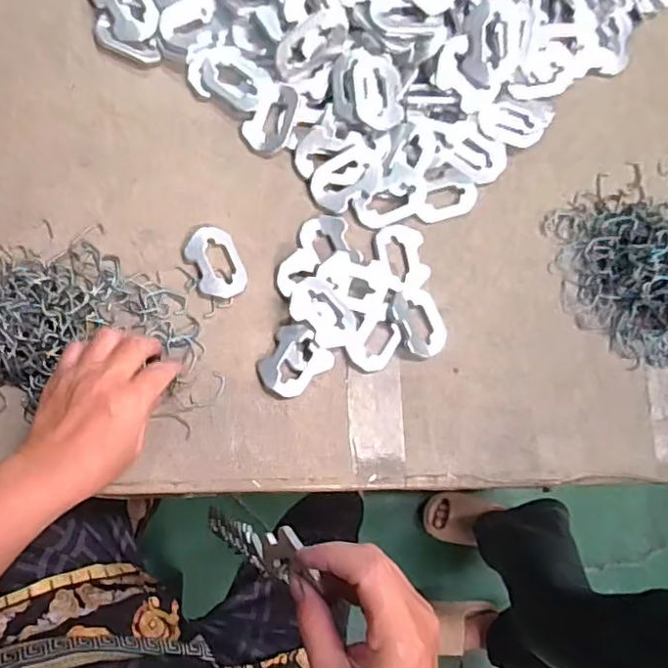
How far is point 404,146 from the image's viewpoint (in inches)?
22.20

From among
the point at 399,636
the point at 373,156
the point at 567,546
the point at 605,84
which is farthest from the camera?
the point at 567,546

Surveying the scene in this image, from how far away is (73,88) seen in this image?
0.51m

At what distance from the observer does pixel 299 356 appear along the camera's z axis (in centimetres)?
49.6

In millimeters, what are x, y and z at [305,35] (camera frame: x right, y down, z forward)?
(-30, -238, 548)

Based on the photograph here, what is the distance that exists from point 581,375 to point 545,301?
0.07 meters

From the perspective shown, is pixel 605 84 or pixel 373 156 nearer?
pixel 373 156

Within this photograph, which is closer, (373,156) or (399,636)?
(399,636)

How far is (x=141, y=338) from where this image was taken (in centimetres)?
41.9

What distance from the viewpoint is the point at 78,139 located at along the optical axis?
0.50 m

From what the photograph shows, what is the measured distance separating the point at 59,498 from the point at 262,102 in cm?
36.7

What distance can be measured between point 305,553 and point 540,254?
1.302 ft

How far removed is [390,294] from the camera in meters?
0.53

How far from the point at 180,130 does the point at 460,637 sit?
1122mm

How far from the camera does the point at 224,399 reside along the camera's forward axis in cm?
47.4

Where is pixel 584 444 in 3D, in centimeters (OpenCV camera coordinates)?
(21.1, 10.2, 55.9)

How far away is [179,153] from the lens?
523 millimetres

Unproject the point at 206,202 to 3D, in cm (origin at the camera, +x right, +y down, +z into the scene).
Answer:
(-11.0, -10.4, 51.7)

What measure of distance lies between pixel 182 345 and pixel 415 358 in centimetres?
19.6

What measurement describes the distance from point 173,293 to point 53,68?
212 millimetres

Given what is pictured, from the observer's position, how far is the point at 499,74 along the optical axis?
1.855 feet

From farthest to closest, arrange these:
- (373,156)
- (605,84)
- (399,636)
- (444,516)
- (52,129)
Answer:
(444,516), (605,84), (373,156), (52,129), (399,636)

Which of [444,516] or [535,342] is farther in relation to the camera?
[444,516]
